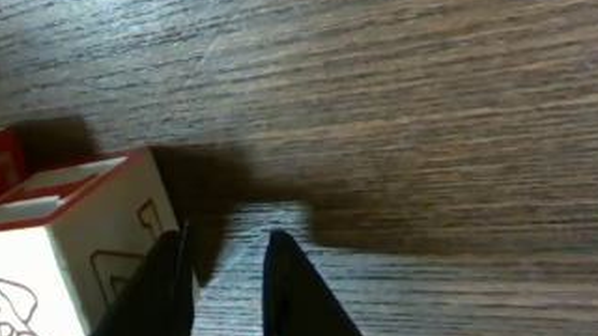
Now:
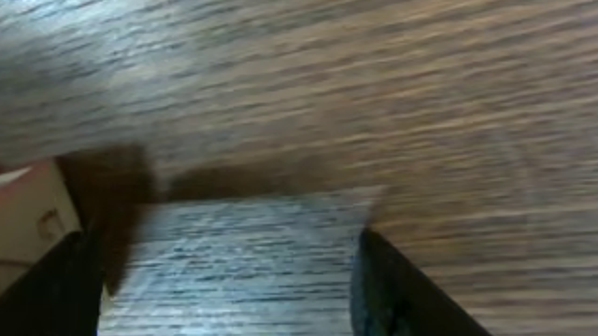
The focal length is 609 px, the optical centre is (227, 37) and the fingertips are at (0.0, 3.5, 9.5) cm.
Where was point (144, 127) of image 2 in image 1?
[244, 95]
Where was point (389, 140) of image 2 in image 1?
[515, 116]
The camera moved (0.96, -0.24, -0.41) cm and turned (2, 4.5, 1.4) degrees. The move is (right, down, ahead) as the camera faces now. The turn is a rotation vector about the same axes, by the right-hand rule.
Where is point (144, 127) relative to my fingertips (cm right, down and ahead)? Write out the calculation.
In image 1: (244, 95)
Lens distortion: small
Corrected for the turn = (244, 95) rotated by (-2, -4.5, -1.4) degrees = (198, 117)
Disparity in x = 198 - 144 = 54 px
Pixels from centre = 198 - 227 = -29 px
Depth = (focal length * move right - pixels from centre * move ahead) / disparity = (609 * 0.96 - (-29) * (-0.41)) / 54 = (584.64 - 11.89) / 54 = 572.75 / 54 = 10.6 cm
Right of the camera = (x - centre x) * depth / focal length = (144 - 227) * 10.6 / 609 = -1.4 cm
Down from the camera = (y - centre y) * depth / focal length = (127 - 37) * 10.6 / 609 = 1.6 cm
Offset = (right, down, depth) - fingertips = (-1.4, 1.6, 10.6) - (0.0, 3.5, 9.5) = (-1.4, -1.9, 1.1) cm
If I closed now, would that point be between the fingertips? no
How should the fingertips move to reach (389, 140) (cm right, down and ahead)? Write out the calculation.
In image 1: (515, 116)
Lens distortion: small
Corrected for the turn = (515, 116) rotated by (-2, -4.5, -1.4) degrees = (462, 128)
Disparity in x = 462 - 389 = 73 px
Pixels from centre = 462 - 227 = 235 px
Depth = (focal length * move right - pixels from centre * move ahead) / disparity = (609 * 0.96 - 235 * (-0.41)) / 73 = (584.64 - (-96.35)) / 73 = 680.99 / 73 = 9.3 cm
Right of the camera = (x - centre x) * depth / focal length = (389 - 227) * 9.3 / 609 = 2.5 cm
Down from the camera = (y - centre y) * depth / focal length = (140 - 37) * 9.3 / 609 = 1.6 cm
Offset = (right, down, depth) - fingertips = (2.5, 1.6, 9.3) - (0.0, 3.5, 9.5) = (2.5, -1.9, -0.2) cm
If I closed now, would that point be between the fingertips? maybe
